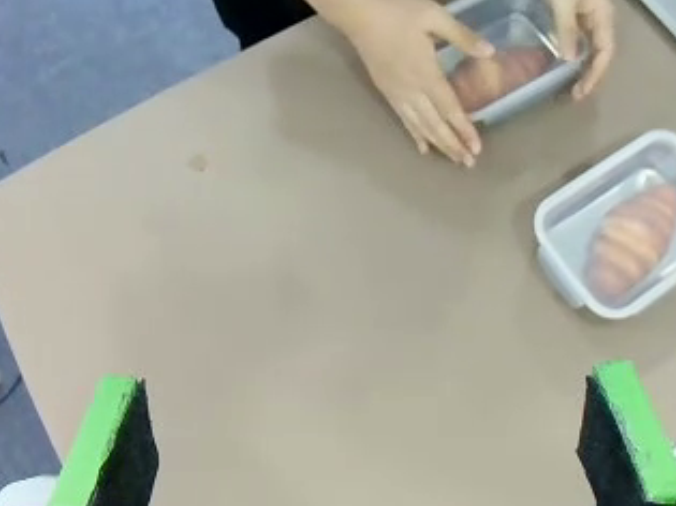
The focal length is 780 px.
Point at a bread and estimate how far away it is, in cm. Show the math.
Location: (634, 239)
Endpoints: (601, 224), (663, 254)
Size in pixels = √((663 − 601)² + (254 − 224)²) = 69 px
Real size ≈ 6.8 cm
Depth = focal length × real size ÷ size in pixels = 780 × 6.8 ÷ 69 = 76.9 cm
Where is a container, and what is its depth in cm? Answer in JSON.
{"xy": [571, 215], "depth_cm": 76.2}
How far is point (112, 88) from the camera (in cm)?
189.2
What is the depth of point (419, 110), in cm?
72.7
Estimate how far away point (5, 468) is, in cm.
148.9
